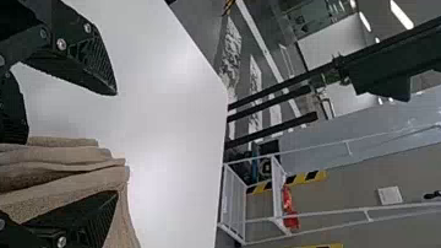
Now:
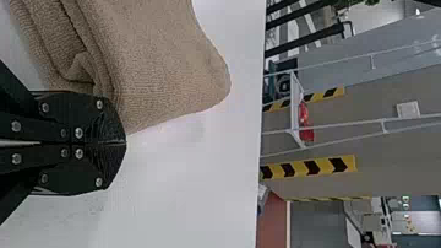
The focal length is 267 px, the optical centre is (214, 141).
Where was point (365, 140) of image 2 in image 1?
[352, 228]
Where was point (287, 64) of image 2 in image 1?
[270, 145]
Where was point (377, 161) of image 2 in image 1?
out of view
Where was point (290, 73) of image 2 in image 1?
[271, 157]
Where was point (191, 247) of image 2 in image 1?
out of view
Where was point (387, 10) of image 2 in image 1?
hidden
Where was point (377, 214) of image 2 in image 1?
out of view
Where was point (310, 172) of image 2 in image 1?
out of view
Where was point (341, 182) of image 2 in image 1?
out of view
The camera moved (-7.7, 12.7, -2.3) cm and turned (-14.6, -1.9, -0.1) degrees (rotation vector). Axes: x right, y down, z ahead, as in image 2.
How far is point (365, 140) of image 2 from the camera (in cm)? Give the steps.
Match in image 1: (352, 228)
Lens distortion: small
Corrected for the turn = (352, 228) rotated by (14.6, 1.9, 0.1) degrees = (356, 158)
Disparity in y = 158 - 140 = 18 px
Pixels from centre = 158 - 141 = 17 px
Depth = (focal length * move down - pixels from centre * move ahead) / disparity = (267 * 12.7 - 17 * (-2.3)) / 18 = (3390.9 - (-39.1)) / 18 = 3430 / 18 = 190.6 cm
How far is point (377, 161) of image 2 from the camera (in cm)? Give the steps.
Match in image 1: out of view, so can't triangulate
Depth by eye ~ 179.8 cm
